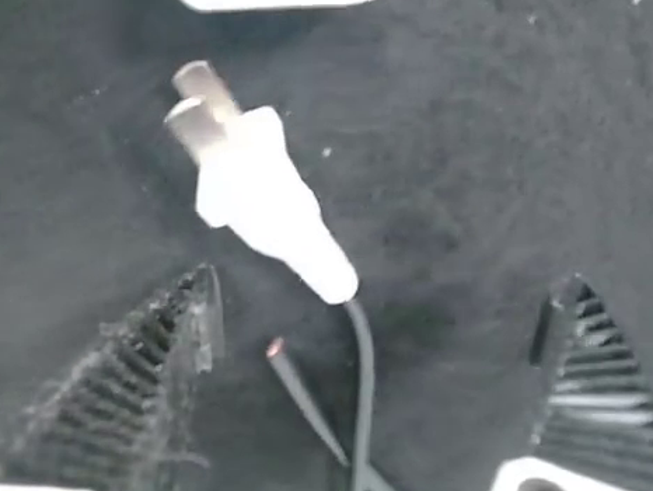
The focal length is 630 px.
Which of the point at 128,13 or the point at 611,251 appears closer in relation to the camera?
the point at 128,13

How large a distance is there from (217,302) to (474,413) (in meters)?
0.073

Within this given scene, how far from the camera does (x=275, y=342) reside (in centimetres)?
13.8

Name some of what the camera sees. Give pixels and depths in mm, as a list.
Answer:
- loose plug (252, 185): 113 mm
- table (558, 87): 126 mm

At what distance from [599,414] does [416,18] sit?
0.070m

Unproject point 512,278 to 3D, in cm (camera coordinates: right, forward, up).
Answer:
(4.0, 14.5, -0.7)

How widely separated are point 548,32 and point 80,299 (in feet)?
0.336

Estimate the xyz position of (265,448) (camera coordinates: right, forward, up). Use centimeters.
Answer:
(-1.4, 15.1, -4.7)

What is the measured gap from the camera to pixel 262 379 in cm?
14.2

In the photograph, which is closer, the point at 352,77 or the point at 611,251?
the point at 352,77

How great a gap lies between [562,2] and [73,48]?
0.088 m

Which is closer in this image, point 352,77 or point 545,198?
point 352,77

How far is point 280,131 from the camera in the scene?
0.381 feet

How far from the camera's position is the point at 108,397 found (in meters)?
0.093

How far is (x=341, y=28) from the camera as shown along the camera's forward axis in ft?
0.362

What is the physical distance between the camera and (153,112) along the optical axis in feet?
0.357

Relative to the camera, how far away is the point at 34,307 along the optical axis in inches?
4.73

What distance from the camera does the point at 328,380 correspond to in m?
0.146
